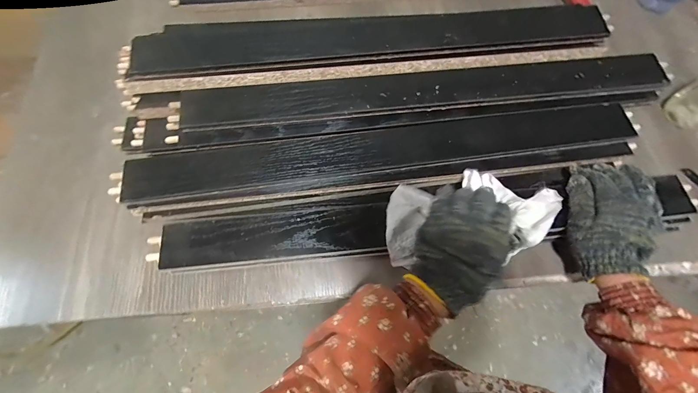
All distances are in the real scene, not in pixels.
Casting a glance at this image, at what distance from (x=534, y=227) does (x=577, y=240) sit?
0.276ft

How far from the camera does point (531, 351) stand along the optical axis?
1.123 m

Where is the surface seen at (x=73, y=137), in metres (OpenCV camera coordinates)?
(-0.405, -0.087, 0.430)

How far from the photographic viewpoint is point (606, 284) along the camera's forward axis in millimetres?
330

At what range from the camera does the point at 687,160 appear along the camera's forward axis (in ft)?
1.459

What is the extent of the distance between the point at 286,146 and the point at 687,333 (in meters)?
0.451

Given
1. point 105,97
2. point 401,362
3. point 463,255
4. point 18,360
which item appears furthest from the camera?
point 18,360

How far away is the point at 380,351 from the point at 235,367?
1059 millimetres

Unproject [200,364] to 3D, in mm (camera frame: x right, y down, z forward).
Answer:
(-543, 613, 1072)

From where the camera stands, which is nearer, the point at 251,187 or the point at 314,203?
the point at 251,187

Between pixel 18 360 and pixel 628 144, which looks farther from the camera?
pixel 18 360

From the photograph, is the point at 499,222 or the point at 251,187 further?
the point at 251,187

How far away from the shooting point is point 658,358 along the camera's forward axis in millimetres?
274

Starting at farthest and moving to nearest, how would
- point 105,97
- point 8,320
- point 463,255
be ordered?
point 105,97 → point 8,320 → point 463,255

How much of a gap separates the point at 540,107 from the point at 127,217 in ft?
1.882

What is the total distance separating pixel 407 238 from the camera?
1.151ft

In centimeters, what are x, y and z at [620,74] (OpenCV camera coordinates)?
(37.2, -16.6, 40.1)

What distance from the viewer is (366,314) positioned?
0.875ft

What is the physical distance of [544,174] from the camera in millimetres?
412

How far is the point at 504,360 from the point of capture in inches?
43.73

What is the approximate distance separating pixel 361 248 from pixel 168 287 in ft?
0.805

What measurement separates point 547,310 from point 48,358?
1851 millimetres

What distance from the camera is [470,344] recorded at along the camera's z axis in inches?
44.24
